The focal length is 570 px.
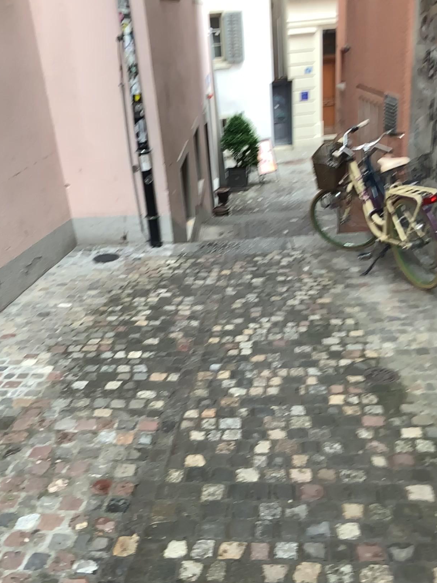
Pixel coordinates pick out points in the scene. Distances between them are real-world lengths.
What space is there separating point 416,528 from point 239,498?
68 centimetres

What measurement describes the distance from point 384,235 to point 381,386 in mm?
1825

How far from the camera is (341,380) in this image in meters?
3.17

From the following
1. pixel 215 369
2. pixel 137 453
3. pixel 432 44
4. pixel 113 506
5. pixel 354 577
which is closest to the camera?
pixel 354 577

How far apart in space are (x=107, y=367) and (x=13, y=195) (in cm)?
203

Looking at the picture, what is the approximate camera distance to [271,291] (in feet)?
15.1

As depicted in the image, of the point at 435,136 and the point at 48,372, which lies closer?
the point at 48,372

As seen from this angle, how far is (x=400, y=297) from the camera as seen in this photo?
4.25 metres

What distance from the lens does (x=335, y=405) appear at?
9.64 feet

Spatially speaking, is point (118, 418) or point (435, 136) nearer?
point (118, 418)

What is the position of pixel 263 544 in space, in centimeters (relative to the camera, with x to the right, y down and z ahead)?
(16, 91, 208)

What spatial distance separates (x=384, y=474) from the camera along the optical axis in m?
2.39

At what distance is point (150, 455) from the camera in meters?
2.66

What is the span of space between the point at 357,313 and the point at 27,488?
8.15 ft

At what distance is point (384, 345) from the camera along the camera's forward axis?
11.5 ft

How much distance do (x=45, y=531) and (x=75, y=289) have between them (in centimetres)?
290

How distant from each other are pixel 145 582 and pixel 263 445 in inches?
35.0

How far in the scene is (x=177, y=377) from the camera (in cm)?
336

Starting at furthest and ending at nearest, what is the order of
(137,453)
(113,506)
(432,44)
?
1. (432,44)
2. (137,453)
3. (113,506)

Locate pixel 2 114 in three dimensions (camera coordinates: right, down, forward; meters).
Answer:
(-1.78, -1.46, 4.62)

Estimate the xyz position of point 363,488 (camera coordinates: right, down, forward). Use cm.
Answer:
(58, 79, 233)

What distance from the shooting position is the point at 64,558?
2093 millimetres
